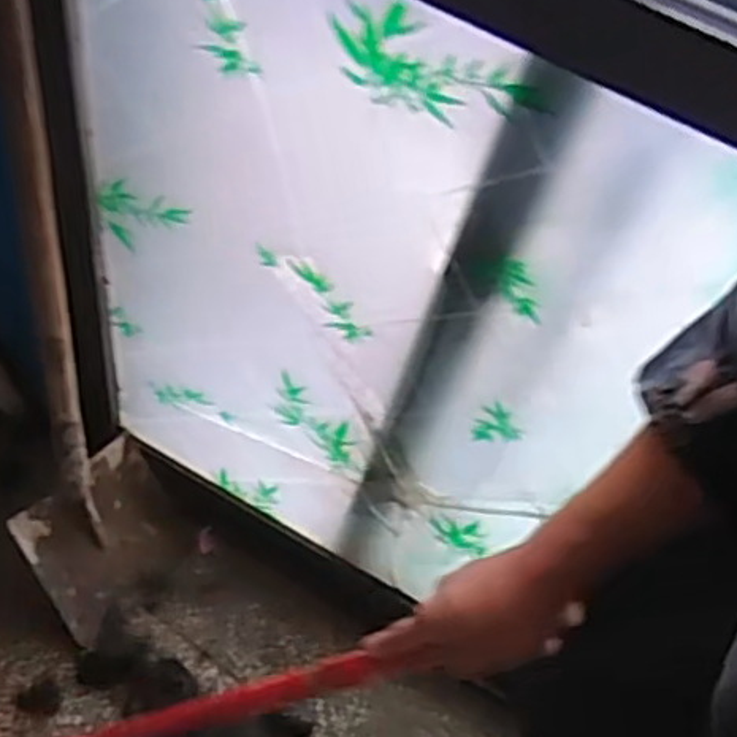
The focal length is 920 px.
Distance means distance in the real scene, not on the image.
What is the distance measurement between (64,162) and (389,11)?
0.383 meters

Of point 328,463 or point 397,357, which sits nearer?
point 397,357

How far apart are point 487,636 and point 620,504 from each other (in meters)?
0.111

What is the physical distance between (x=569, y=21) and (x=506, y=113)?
89mm

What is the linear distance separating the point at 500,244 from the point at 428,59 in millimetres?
142

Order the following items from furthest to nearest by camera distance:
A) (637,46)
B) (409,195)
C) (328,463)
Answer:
(328,463), (409,195), (637,46)

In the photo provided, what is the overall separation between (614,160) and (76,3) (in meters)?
0.416

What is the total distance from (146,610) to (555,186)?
794 millimetres

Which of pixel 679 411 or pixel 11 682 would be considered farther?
pixel 11 682

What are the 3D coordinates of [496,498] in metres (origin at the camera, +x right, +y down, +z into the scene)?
(0.123, 0.127, 0.896)

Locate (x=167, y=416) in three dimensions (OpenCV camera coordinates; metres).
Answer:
(-0.246, 0.059, 1.106)

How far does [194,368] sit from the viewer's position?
1000mm

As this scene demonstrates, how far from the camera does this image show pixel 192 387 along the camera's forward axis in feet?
3.375

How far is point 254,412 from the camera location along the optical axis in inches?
39.65

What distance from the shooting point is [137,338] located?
3.311 feet

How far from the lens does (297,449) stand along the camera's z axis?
1.019 meters

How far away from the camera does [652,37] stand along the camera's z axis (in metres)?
0.503

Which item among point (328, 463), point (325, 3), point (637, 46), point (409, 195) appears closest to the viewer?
point (637, 46)

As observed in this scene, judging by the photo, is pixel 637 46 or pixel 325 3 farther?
pixel 325 3

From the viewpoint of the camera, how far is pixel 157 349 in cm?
100.5

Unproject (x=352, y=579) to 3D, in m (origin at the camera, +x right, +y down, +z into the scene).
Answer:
(-0.022, 0.290, 1.244)

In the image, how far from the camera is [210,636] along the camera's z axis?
1.158m

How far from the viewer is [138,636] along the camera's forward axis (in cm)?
113.0
